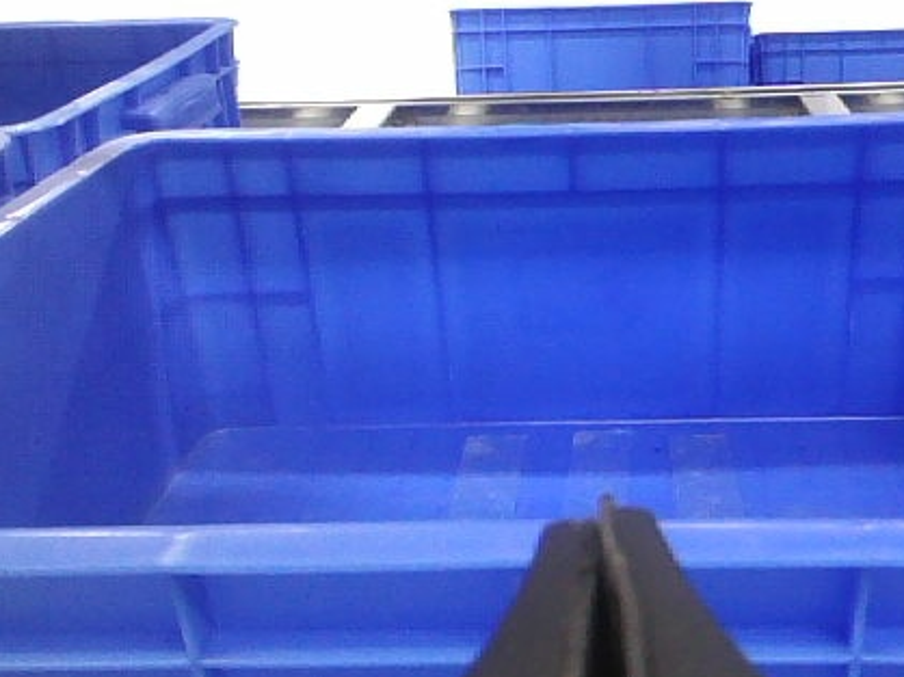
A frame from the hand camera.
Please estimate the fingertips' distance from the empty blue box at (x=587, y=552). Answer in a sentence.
The straight-line distance between the gripper tips and the empty blue box at (x=587, y=552) is 0.7 in.
